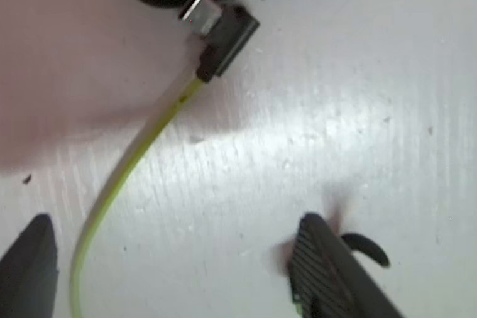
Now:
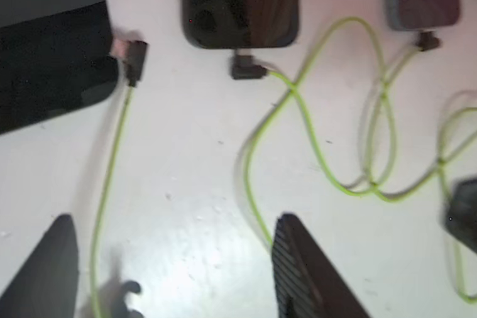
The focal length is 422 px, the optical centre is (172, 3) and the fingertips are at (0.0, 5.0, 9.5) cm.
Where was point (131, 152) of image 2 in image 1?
[383, 56]
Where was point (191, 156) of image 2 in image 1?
out of view
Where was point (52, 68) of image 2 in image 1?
out of view
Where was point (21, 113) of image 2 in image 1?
out of view
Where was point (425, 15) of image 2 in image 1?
out of view
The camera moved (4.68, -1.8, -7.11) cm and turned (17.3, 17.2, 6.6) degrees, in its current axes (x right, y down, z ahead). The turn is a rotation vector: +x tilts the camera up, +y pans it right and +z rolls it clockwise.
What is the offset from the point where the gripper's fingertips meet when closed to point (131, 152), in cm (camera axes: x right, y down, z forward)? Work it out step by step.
Same point in image 1: (383, 56)
Lens distortion: small
With the camera's turn undone = (383, 56) rotated by (-17.3, -17.2, -6.6) degrees = (262, 165)
Parallax in x = 262 - 131 = 131 px
Pixels from centre = 262 - 172 = 90 px
Depth = (focal length * move right - pixels from centre * move ahead) / parallax = (422 * 4.68 - 90 * (-7.11)) / 131 = (1974.96 - (-639.9)) / 131 = 2614.86 / 131 = 20.0 cm
Right of the camera ≈ -1.9 cm
Down from the camera ≈ 6.6 cm
From the fingertips = (right, down, depth) - fingertips = (-1.9, 6.6, 20.0) - (0.0, 5.0, 9.5) = (-1.9, 1.6, 10.5) cm
Between the fingers? no
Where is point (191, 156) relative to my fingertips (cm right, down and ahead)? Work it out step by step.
Same point in image 1: out of view, so can't triangulate
Depth by eye ≈ 20.7 cm
Right of the camera ≈ 0.9 cm
Down from the camera ≈ 7.0 cm
From the fingertips = (right, down, depth) - fingertips = (0.9, 7.0, 20.7) - (0.0, 5.0, 9.5) = (0.9, 2.0, 11.2) cm
Between the fingers? no
